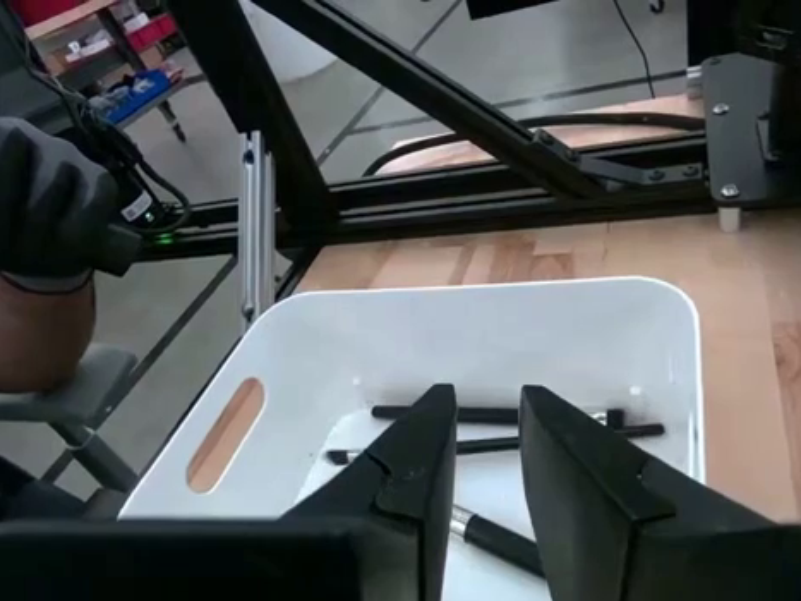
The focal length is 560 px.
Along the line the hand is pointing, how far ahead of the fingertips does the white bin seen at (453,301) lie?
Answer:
Something like 14.3 centimeters.
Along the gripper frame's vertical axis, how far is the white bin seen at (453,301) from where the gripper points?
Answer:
The gripper should go 2.8 centimeters down.
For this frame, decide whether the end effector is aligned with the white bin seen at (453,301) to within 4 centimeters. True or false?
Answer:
True.
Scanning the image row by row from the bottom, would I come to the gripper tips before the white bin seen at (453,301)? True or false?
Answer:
True.
